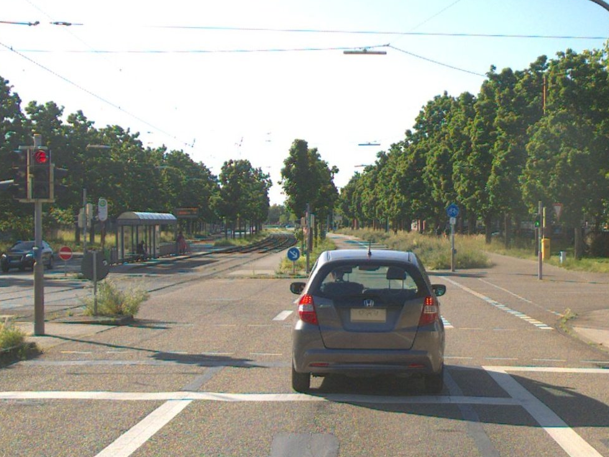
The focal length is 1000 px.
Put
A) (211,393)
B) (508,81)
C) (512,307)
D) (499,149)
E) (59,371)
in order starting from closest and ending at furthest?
(211,393)
(59,371)
(512,307)
(499,149)
(508,81)

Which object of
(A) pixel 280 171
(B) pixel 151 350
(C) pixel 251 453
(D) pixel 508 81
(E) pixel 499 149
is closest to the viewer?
(C) pixel 251 453

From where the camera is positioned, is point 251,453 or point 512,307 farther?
point 512,307

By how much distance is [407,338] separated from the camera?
10212 millimetres

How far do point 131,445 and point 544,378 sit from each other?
6011 mm

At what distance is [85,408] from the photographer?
9.84 metres

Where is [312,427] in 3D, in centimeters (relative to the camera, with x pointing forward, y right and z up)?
(878, 7, -166)

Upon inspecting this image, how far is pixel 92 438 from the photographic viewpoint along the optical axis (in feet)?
27.3

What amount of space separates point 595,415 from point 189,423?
3.85 m

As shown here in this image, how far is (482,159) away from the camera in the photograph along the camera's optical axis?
73.0 meters

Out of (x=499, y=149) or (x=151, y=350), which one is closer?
(x=151, y=350)

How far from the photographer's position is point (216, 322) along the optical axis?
20.9 meters

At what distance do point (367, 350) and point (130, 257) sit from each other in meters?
52.9

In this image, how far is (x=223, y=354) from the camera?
14712 mm

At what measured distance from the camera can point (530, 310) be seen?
988 inches

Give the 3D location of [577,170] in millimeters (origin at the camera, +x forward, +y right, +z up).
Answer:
(50881, 14131, 2859)

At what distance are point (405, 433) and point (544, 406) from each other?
2144 millimetres

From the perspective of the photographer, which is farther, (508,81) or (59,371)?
(508,81)

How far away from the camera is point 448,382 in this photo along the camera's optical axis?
35.0 feet

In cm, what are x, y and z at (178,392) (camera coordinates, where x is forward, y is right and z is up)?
(1087, -134, -167)

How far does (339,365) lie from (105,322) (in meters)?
10.9

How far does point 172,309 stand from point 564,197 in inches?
1295

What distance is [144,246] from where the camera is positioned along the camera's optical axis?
65.0 meters
